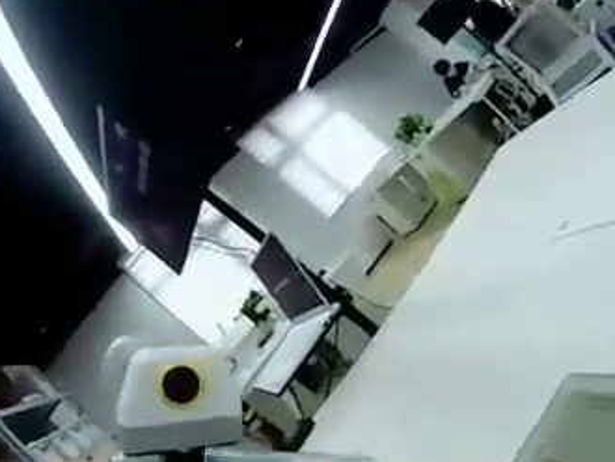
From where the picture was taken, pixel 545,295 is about 0.443 m away.
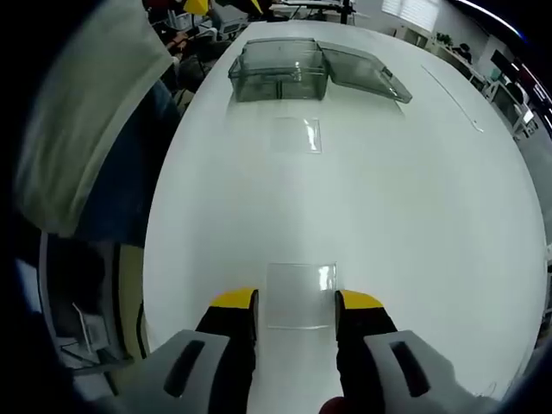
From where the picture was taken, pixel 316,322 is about 0.113 m away.
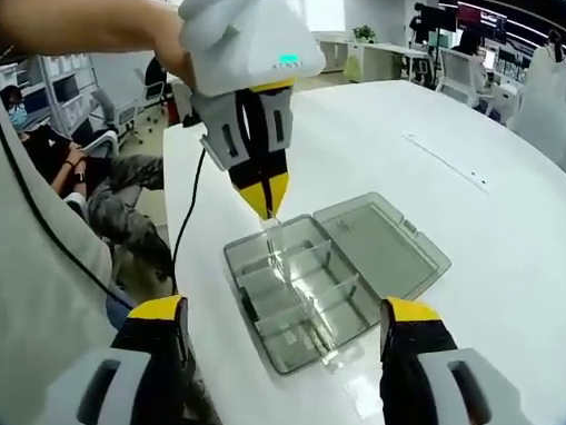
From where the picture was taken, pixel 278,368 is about 0.169 m away.
